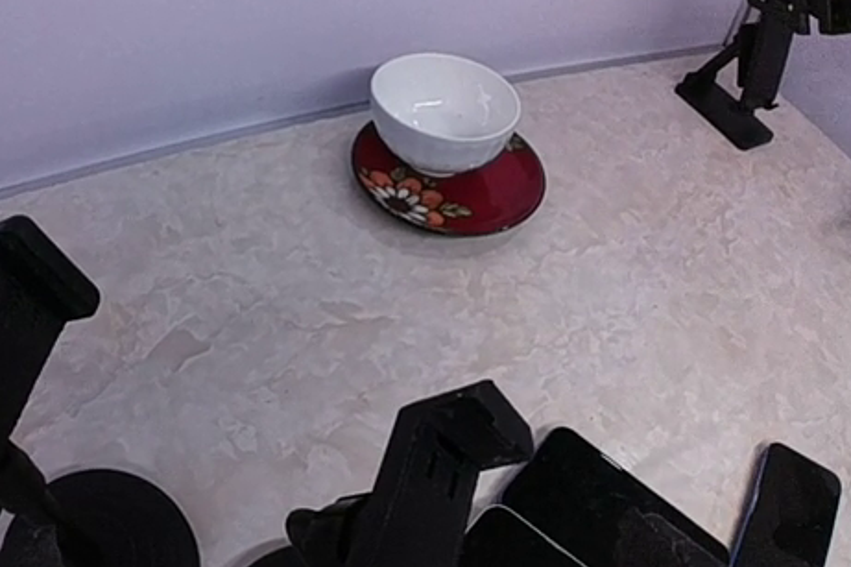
the black phone at <785, 536> left/right of gripper = right
lateral gap to the red plate at <486, 200> (cm) = 12.2 right
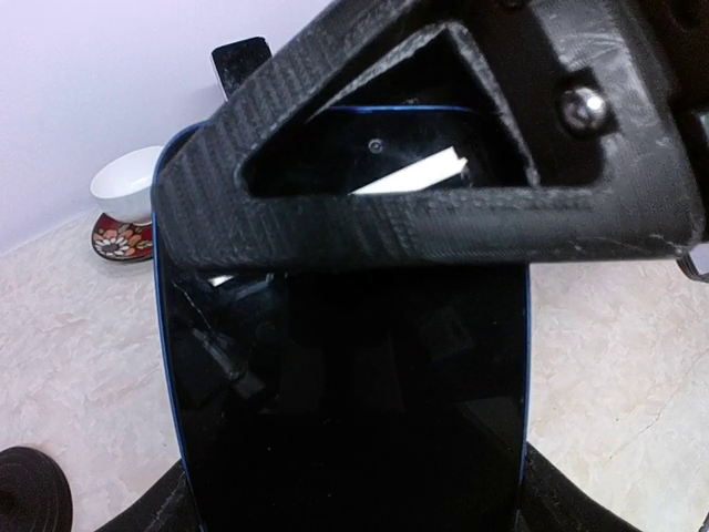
the red flowered plate at <122, 243> left/right of gripper = left
lateral gap to the white bowl at <124, 198> (cm) = 24.6 left
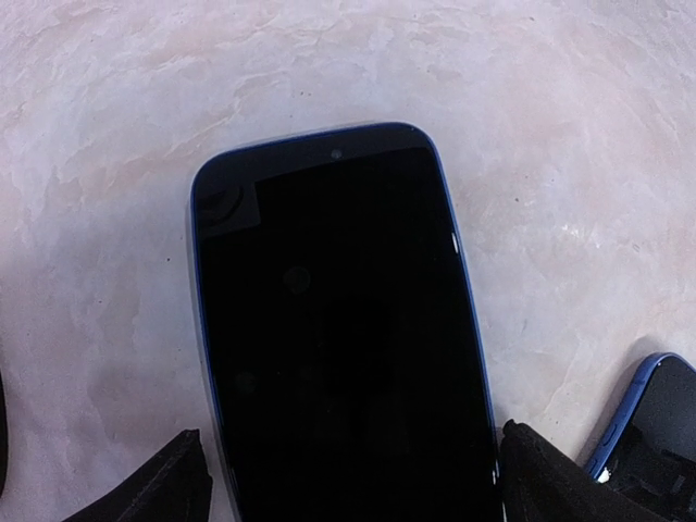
lateral gap to the phone at <349, 386> (cm) = 0.1 left
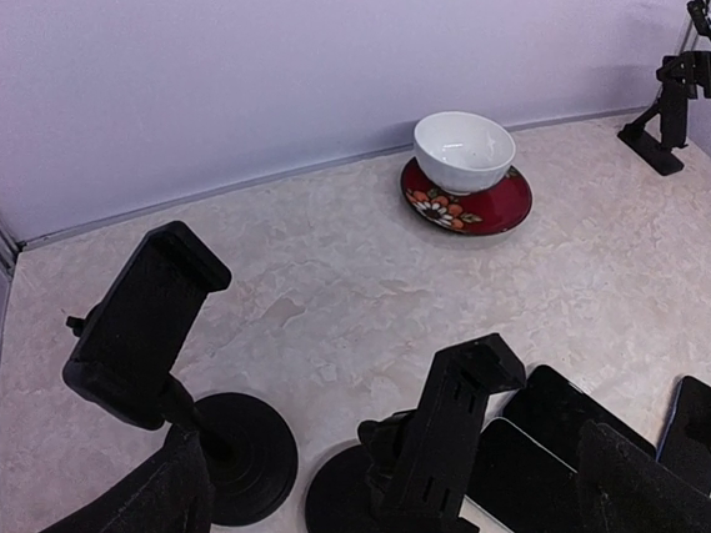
lateral gap to the red plate at <490, 211> (cm) = 12.1 right
